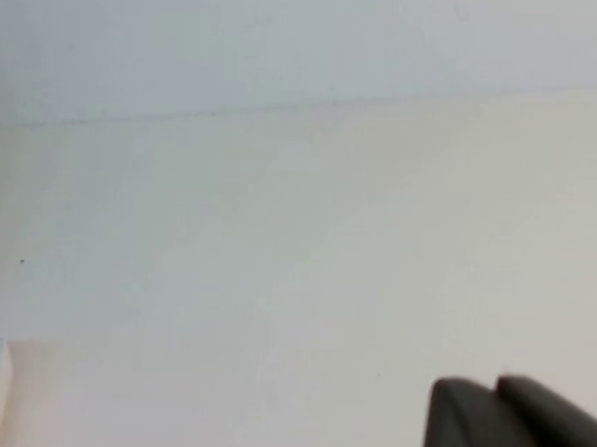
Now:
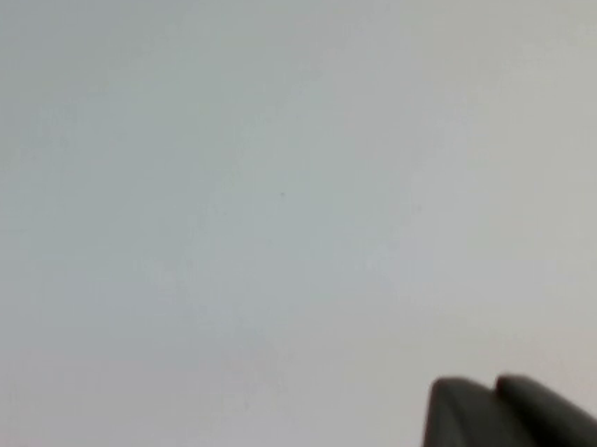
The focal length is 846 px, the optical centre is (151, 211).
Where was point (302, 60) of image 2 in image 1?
[409, 242]
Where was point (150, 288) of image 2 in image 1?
out of view
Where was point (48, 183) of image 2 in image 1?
[181, 355]
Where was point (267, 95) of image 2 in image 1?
[376, 277]
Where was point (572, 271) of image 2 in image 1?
out of view
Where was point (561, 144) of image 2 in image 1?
out of view
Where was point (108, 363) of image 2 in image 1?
out of view
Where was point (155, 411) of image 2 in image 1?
out of view
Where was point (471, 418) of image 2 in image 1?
on the gripper
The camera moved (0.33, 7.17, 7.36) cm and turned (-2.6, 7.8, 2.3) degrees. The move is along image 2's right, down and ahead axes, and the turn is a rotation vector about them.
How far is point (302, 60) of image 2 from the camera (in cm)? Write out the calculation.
Match in image 1: (409, 242)
Lens distortion: small
With the camera's turn undone = (409, 242) rotated by (2.6, -7.8, -2.3) degrees = (288, 195)
Parallax in y = 195 − 60 = 135 px
Pixels from centre = 195 − 211 = -16 px
Depth = (focal length × move down − pixels from centre × move ahead) ÷ parallax = (846 × 7.17 − (-16) × 7.36) ÷ 135 = (6065.82 − (-117.76)) ÷ 135 = 6183.58 ÷ 135 = 45.8 cm
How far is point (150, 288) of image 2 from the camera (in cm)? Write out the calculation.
Match in image 1: out of view, so can't triangulate
Depth ≈ 34.2 cm
